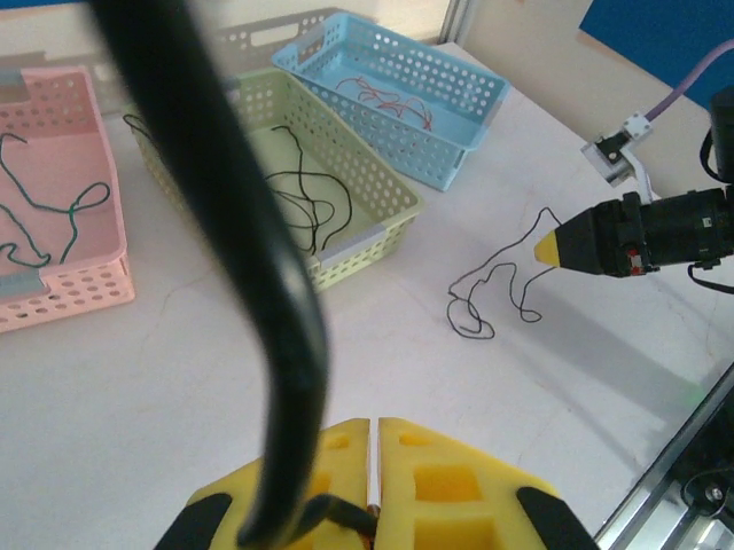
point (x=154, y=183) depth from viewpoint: 53.1 centimeters
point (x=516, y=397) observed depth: 45.3 centimeters
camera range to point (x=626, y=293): 56.6 centimeters
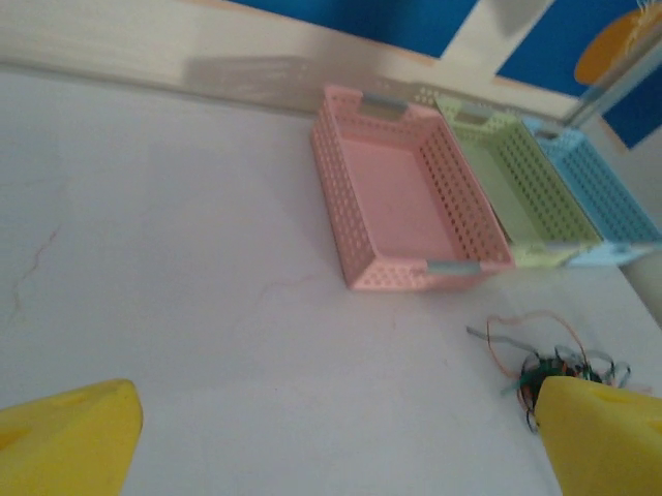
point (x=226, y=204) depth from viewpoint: 47.8 centimeters
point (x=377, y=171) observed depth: 62.6 centimeters
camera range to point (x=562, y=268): 68.7 centimeters
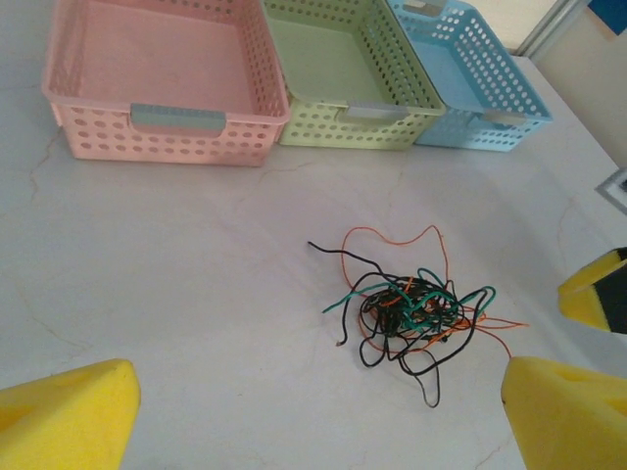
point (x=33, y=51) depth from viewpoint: 42.1 centimeters
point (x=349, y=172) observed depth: 48.2 centimeters
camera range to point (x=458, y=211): 51.0 centimeters
